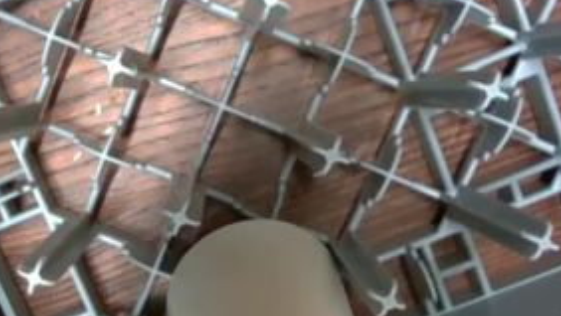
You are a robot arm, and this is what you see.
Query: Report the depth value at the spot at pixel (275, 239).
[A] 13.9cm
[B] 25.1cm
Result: B
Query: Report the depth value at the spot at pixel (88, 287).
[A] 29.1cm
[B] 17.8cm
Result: A
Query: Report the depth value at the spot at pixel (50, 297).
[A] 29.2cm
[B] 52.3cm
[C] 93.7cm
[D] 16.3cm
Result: A
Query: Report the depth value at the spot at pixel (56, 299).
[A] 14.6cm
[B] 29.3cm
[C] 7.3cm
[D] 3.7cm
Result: B
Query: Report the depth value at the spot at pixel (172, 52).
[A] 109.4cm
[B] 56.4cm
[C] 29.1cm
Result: C
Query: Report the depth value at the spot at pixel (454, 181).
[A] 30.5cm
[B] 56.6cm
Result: A
